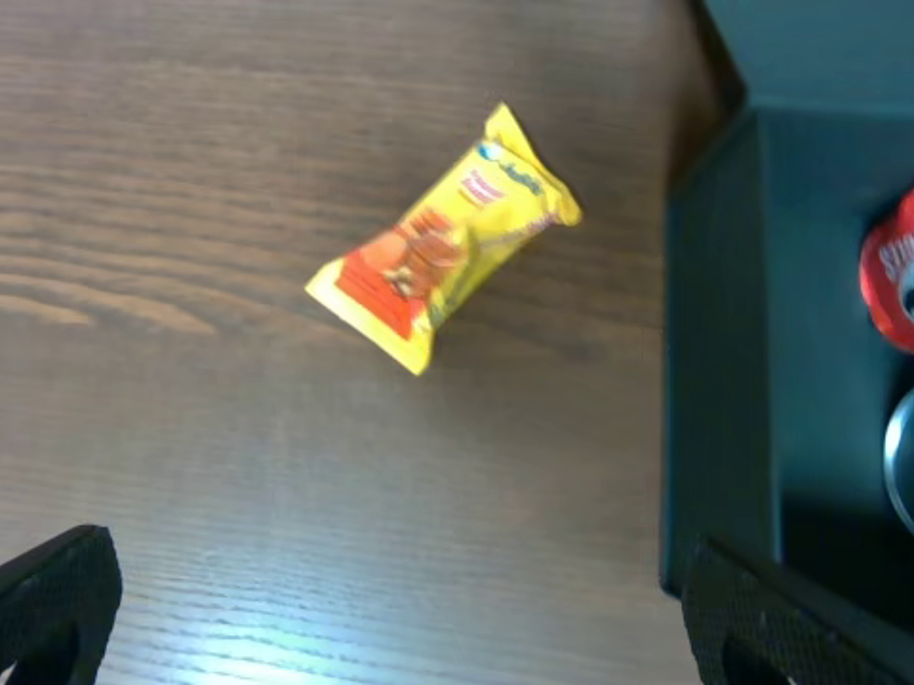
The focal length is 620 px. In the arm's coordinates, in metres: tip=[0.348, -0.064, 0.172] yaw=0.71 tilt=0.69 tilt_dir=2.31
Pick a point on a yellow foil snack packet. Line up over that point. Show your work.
Yellow foil snack packet: at (398, 284)
Where the gripper would land: (401, 514)
Gap right in the picture ≈ -0.002 m
Gap up in the picture ≈ 0.097 m
Picture right, in the arm's axes = (cos(yaw), sin(yaw)) = (cos(0.71), sin(0.71)) = (0.758, 0.652)
Picture up, in the arm's axes = (-sin(yaw), cos(yaw)) = (-0.652, 0.758)
Move = gap right * picture right + gap up * picture up = -0.002 * (0.758, 0.652) + 0.097 * (-0.652, 0.758) = (-0.065, 0.072) m
New position = tip + move = (0.348, -0.064) + (-0.065, 0.072) = (0.283, 0.008) m
Distance to move = sqrt((-0.065)^2 + 0.072^2) = 0.097 m
Lined up already (within 0.02 m)? 0.097 >= 0.02, so no
